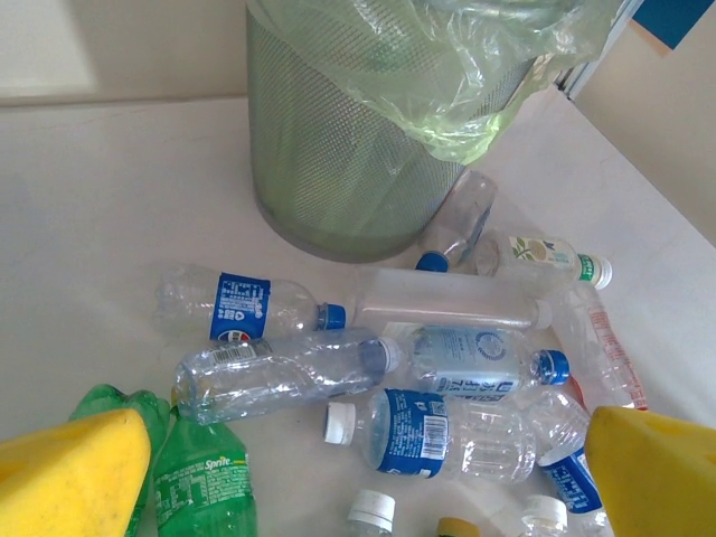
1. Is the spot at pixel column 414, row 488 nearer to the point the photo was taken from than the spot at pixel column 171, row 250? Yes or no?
Yes.
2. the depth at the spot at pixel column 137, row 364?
~14.2 inches.
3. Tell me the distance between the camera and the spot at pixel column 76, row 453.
~2.9 inches.
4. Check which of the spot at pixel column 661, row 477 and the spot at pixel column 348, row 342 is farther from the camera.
The spot at pixel column 348, row 342.
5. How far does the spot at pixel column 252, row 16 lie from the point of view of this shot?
~12.5 inches.
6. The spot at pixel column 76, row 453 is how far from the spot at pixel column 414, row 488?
~12.9 inches.
